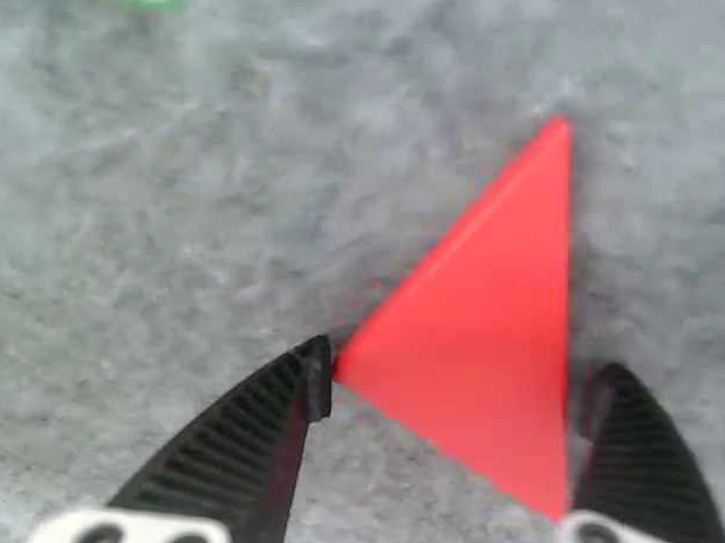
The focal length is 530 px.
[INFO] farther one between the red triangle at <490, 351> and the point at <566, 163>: The red triangle at <490, 351>.
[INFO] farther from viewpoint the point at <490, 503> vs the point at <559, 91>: The point at <490, 503>.
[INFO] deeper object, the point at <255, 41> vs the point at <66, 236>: The point at <66, 236>.
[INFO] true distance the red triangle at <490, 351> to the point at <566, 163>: 1.8 inches.
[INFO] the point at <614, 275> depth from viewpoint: 4.5 inches.
